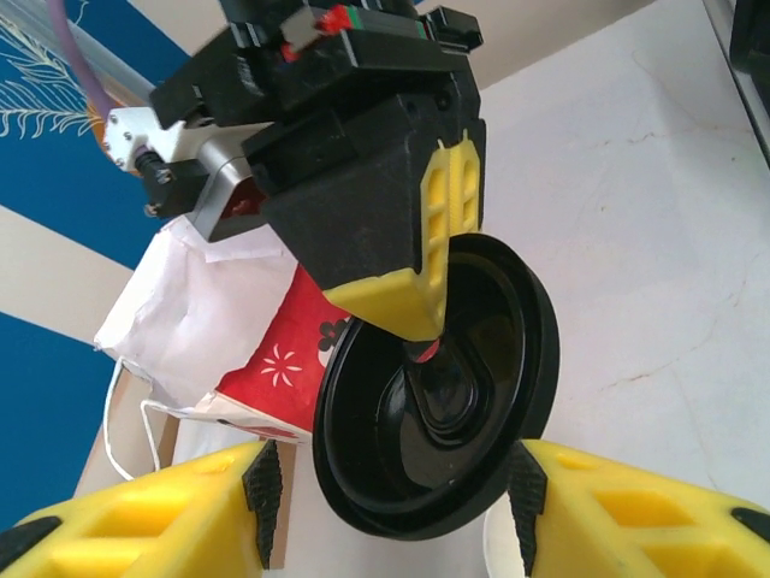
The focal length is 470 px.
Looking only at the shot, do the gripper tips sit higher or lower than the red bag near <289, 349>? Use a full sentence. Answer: The gripper tips are lower in the shot.
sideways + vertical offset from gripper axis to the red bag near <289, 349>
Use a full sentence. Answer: The alignment correction needed for the red bag near <289, 349> in the gripper's frame is 5.7 centimeters to the left and 7.5 centimeters down.
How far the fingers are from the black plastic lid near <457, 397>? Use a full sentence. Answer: The black plastic lid near <457, 397> sits 5.6 centimeters from the gripper's fingertips.
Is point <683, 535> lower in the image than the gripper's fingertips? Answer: Yes.
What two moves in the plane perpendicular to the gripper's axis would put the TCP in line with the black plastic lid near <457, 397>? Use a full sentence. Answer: Aligning the claw with the black plastic lid near <457, 397> in the gripper frame takes 2.0 centimeters to the right and 2.2 centimeters down.
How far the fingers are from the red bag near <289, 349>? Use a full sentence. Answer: The red bag near <289, 349> sits 18.2 centimeters from the gripper's fingertips.
